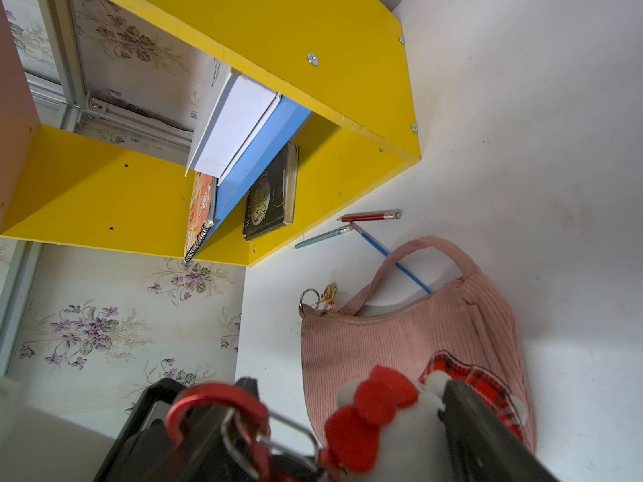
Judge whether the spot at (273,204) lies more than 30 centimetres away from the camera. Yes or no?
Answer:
yes
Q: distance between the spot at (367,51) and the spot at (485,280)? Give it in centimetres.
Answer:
They're about 23.8 centimetres apart.
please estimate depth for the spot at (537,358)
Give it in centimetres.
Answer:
It's about 17.2 centimetres away.
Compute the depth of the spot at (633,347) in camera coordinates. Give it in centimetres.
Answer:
I'd say 13.6 centimetres.
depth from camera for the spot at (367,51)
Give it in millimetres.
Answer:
Roughly 275 millimetres.
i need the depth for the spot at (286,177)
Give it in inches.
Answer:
Maybe 20.0 inches.
